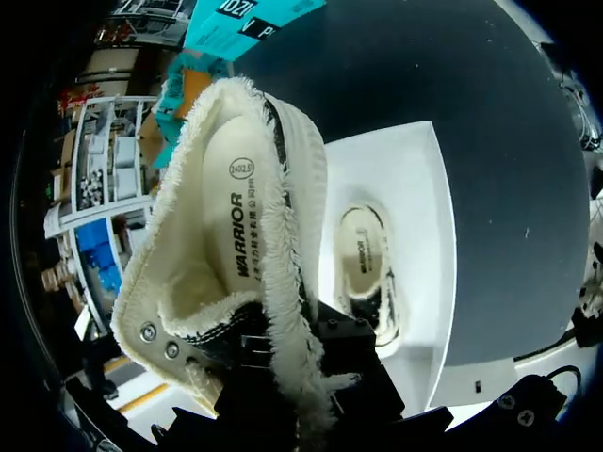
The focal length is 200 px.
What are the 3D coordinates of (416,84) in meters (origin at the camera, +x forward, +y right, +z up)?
(0.195, 0.153, 0.214)

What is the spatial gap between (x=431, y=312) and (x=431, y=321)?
0.068 ft

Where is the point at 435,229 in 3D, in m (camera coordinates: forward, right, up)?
(0.240, 0.175, 0.006)

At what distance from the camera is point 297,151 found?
0.084m

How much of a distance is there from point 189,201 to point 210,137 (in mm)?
37

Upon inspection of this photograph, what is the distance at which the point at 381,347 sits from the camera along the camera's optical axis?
26.0 cm

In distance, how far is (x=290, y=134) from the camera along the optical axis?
0.081 meters

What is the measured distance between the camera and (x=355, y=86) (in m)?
0.242

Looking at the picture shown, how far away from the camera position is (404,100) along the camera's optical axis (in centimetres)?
21.3

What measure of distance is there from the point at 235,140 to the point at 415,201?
242 mm

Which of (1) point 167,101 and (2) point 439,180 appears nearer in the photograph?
(2) point 439,180

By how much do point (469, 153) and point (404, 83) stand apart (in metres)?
0.135

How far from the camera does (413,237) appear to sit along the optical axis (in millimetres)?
260

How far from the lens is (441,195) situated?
22.5cm

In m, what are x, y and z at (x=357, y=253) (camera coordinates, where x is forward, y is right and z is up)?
(0.283, 0.068, -0.029)

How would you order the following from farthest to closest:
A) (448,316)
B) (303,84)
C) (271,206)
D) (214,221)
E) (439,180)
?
(303,84) → (448,316) → (439,180) → (214,221) → (271,206)

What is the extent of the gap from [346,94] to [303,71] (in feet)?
0.348

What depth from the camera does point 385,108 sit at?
0.759 feet

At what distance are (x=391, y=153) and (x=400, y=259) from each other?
0.513ft

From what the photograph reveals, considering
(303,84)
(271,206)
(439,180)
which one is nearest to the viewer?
(271,206)

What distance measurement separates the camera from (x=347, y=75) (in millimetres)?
242

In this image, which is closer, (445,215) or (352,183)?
(445,215)

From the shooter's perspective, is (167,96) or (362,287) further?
(167,96)
